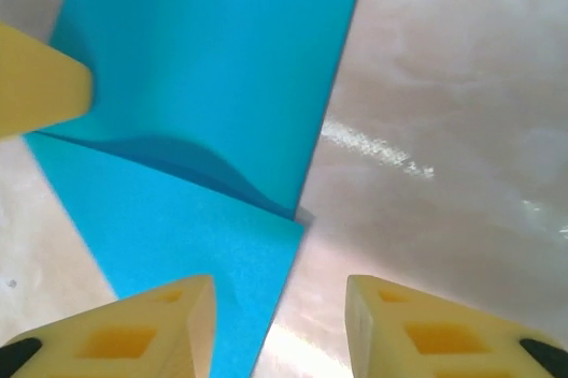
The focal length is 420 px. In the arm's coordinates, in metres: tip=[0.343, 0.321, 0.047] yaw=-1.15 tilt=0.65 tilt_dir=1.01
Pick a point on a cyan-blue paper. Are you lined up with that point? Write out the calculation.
Cyan-blue paper: at (206, 13)
Going straight down, the gripper lands at: (331, 258)
Error right in the picture ≈ -0.043 m
Error up in the picture ≈ 0.082 m
Picture right, in the arm's axes = (cos(yaw), sin(yaw)) = (cos(-1.15), sin(-1.15)) = (0.408, -0.913)
Picture up, in the arm's axes = (-sin(yaw), cos(yaw)) = (0.913, 0.408)
Move = error right · picture right + error up · picture up = -0.043 · (0.408, -0.913) + 0.082 · (0.913, 0.408) = (0.057, 0.073) m
Target = tip + move = (0.343, 0.321) + (0.057, 0.073) = (0.400, 0.394) m
Length of the move = √(0.057² + 0.073²) = 0.093 m
Lined up (within 0.02 m)? 0.093 ≥ 0.02, so no
